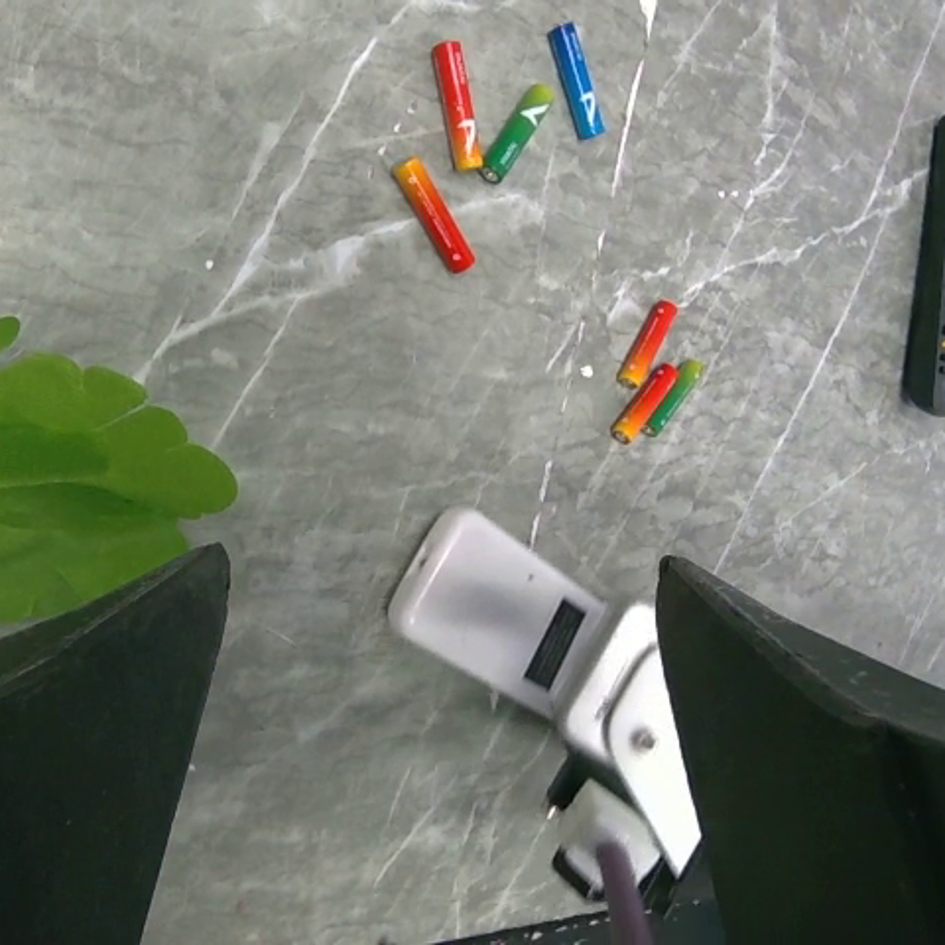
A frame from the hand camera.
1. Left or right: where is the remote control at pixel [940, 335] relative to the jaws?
right
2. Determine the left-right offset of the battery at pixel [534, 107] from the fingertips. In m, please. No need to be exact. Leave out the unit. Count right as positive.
+0.03
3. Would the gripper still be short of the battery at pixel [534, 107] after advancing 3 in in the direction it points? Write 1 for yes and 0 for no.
1
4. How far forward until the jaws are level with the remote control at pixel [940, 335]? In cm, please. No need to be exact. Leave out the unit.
29
